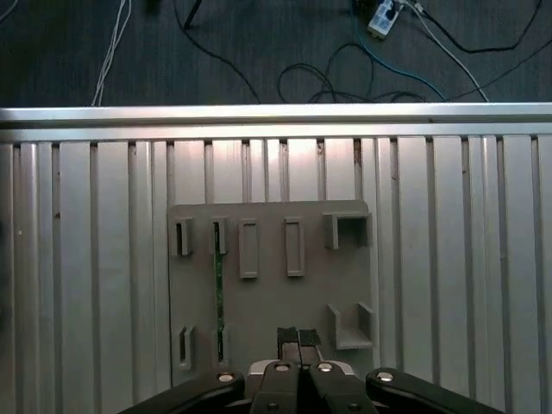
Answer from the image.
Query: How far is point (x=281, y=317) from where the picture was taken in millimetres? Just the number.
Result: 352
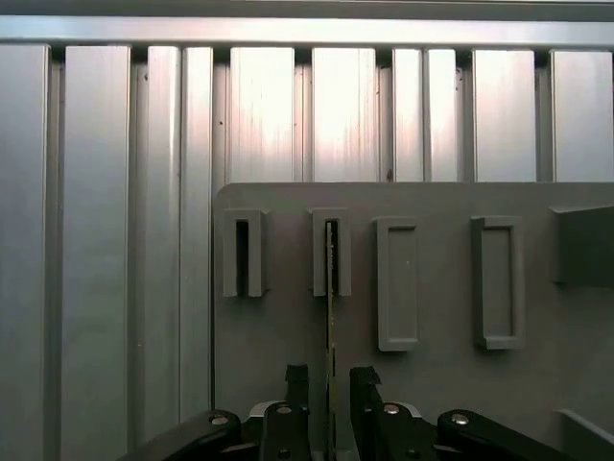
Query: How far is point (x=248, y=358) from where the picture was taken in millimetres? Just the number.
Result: 175
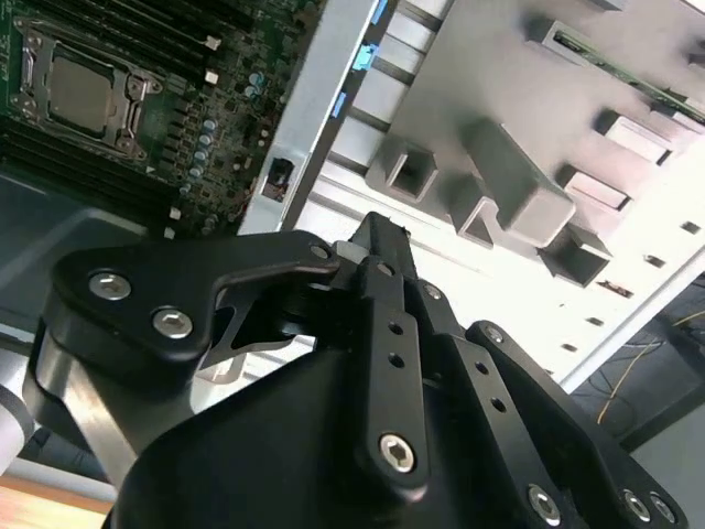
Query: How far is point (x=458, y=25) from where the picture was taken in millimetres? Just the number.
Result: 298
